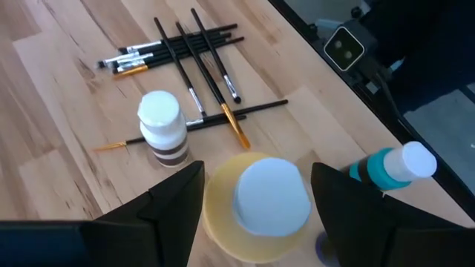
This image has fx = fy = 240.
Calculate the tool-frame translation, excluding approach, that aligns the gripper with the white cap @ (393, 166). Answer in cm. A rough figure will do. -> Right: 11 centimetres, down: 3 centimetres.
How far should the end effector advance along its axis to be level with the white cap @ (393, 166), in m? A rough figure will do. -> 0.07 metres.
